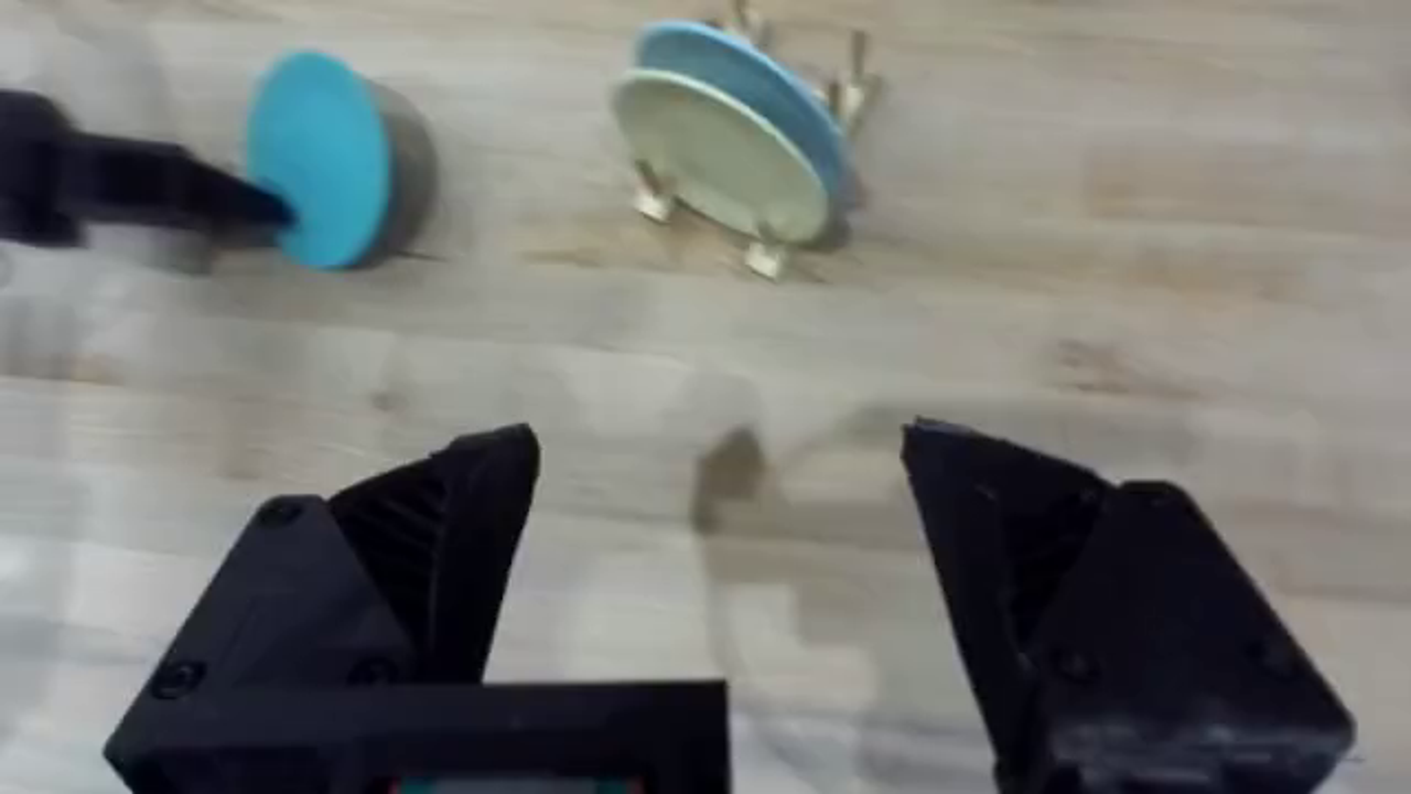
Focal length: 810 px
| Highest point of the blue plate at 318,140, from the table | 1.9 in |
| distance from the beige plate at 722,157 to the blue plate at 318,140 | 9.3 in |
